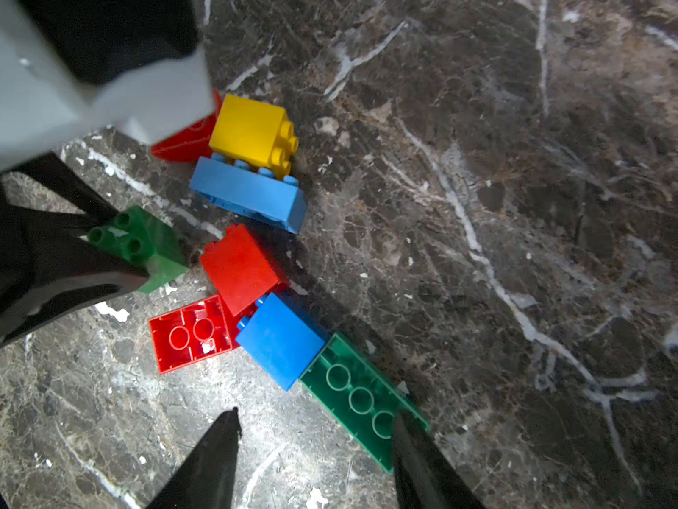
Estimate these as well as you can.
Once the photo is flipped left to right, which side of the frame holds the underside-up red brick seen at x=193, y=337, left or right?
[A] left [B] right
[B]
Does a push to the right in the image carry the underside-up red brick seen at x=193, y=337 away from or toward the long dark green plastic brick seen at x=356, y=397?
[A] away from [B] toward
[B]
In a mirrored copy of this image, which would be further left, the long dark green plastic brick seen at x=356, y=397 or the long light blue plastic brick seen at x=250, y=194?
[A] the long dark green plastic brick [B] the long light blue plastic brick
[A]
